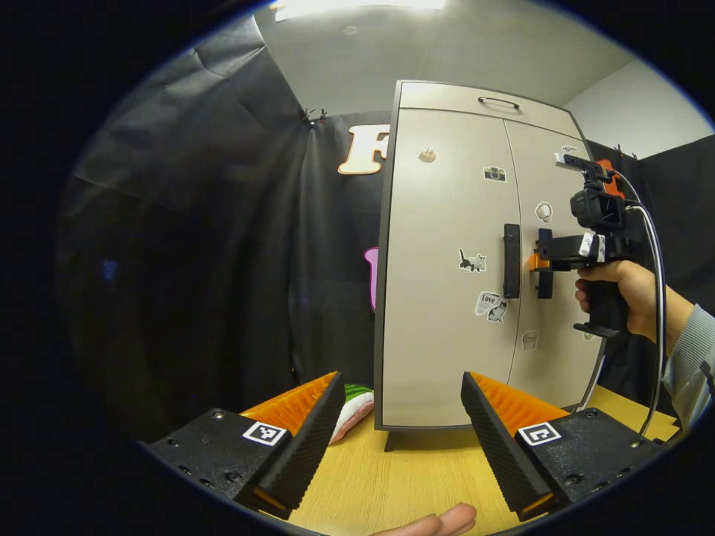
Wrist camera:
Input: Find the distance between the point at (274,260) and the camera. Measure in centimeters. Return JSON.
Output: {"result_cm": 83.1}
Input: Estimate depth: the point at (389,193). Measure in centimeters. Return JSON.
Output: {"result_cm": 41.8}
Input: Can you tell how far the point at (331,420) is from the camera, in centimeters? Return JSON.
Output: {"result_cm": 10.8}
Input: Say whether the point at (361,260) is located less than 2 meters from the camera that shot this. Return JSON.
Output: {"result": true}
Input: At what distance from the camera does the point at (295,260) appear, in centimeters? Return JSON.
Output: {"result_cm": 93.2}
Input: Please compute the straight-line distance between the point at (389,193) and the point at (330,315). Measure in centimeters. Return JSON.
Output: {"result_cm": 63.3}
